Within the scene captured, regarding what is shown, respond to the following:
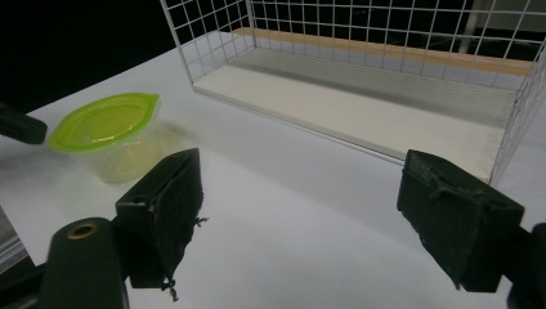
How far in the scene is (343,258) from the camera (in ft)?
0.68

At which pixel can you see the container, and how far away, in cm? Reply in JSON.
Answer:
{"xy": [107, 122], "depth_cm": 29.3}

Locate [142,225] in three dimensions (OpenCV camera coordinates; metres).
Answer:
(-0.031, 0.017, 0.067)

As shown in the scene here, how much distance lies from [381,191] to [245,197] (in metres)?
0.12

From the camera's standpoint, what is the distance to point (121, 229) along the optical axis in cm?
6.8

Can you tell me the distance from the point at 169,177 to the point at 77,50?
69.8 cm

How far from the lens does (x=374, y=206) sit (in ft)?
0.79

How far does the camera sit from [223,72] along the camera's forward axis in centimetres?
45.3

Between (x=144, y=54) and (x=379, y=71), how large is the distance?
59.2cm

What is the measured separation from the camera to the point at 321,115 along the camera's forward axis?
32.7 centimetres

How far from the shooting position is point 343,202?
247 millimetres

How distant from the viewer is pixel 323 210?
0.24m

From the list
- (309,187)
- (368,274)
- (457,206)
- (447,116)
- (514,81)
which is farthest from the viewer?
(514,81)

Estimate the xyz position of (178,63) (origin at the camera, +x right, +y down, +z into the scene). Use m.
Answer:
(-0.185, -0.178, 0.548)

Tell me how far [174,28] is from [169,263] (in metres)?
0.40

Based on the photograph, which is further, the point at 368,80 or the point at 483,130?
the point at 368,80

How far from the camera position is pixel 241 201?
26.4cm

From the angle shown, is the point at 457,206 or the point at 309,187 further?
the point at 309,187
